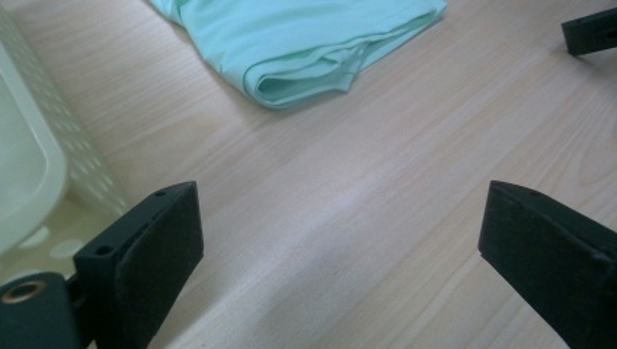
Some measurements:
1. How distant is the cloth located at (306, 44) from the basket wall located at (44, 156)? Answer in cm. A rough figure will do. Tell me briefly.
Straight line: 16 centimeters.
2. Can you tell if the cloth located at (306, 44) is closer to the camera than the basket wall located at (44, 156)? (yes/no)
No
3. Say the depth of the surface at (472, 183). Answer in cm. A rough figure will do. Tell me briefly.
Roughly 18 centimeters from the viewpoint.
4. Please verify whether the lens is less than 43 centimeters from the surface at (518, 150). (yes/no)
Yes
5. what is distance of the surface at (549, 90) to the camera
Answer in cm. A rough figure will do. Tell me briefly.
Estimated at 21 centimeters.
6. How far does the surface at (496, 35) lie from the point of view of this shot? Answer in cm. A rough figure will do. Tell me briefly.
Depth: 23 centimeters.
